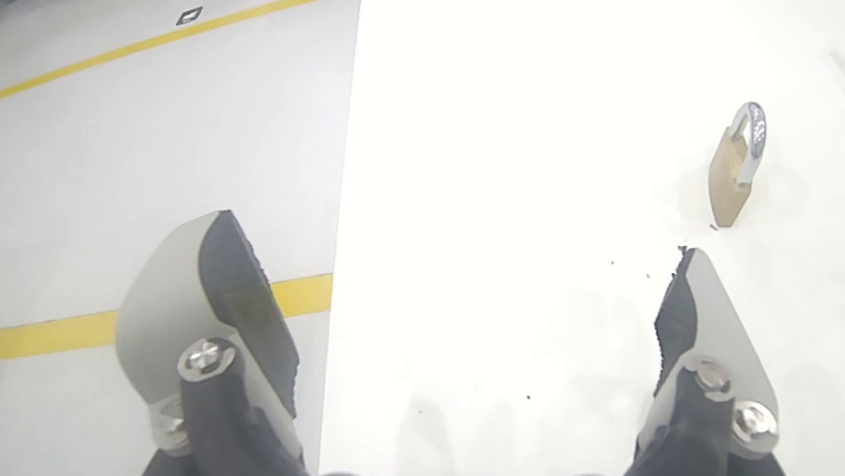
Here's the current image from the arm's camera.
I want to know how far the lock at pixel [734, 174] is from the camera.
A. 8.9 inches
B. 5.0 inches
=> A
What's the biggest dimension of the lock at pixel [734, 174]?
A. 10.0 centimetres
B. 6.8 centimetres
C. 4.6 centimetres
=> B
